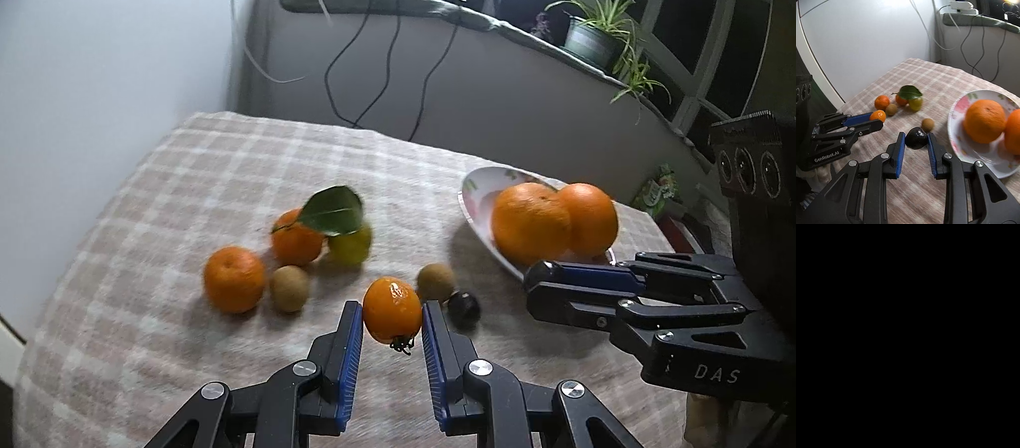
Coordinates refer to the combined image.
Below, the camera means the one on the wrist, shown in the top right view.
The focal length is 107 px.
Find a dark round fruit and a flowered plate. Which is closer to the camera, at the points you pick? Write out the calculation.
Dark round fruit: at (916, 140), depth ≈ 11.1 cm
Flowered plate: at (955, 139), depth ≈ 14.8 cm
Depths: 11.1 < 14.8
Closer: dark round fruit
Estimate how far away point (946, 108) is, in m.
0.23
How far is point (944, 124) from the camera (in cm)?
20.2
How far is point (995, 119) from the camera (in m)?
0.12
